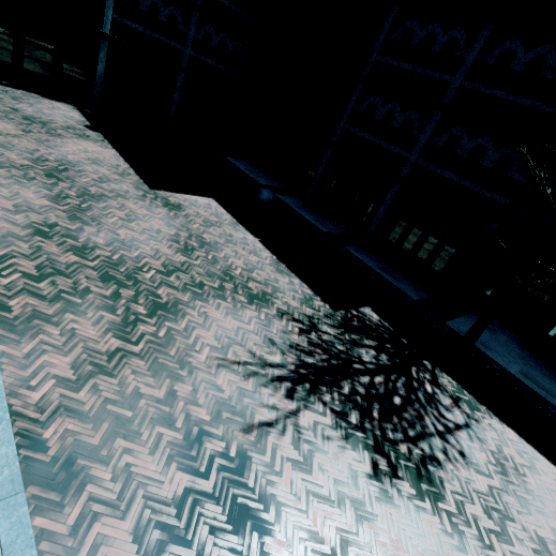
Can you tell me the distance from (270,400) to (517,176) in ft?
36.5

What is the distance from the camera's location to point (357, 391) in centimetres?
705

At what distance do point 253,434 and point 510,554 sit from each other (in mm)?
4366

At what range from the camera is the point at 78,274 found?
663cm

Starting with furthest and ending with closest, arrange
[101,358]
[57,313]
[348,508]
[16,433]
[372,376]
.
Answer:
[372,376] → [57,313] → [101,358] → [348,508] → [16,433]

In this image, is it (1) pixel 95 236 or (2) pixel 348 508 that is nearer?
(2) pixel 348 508

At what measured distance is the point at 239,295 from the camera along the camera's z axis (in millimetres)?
8367

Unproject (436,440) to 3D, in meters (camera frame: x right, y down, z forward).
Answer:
(3.14, 3.24, 6.75)

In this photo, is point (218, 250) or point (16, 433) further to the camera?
point (218, 250)

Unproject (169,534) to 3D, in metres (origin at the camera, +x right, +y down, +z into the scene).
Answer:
(-1.18, 2.81, 3.66)

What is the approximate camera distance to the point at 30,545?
3.02 m

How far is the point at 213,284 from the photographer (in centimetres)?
830

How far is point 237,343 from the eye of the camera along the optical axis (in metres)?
6.82

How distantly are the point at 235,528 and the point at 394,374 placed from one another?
212 inches

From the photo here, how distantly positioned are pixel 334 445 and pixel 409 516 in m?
1.42

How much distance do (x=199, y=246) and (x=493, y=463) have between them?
848cm

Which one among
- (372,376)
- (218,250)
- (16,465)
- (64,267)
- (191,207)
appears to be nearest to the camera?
(16,465)

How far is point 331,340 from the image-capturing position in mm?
8327

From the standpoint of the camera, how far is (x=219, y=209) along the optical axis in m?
12.8

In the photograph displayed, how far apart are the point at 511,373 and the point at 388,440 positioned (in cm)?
677

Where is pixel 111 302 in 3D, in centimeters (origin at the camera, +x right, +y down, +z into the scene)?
(-310, 47, 635)

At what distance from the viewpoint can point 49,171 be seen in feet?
32.4

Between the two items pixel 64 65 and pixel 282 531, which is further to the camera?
pixel 64 65
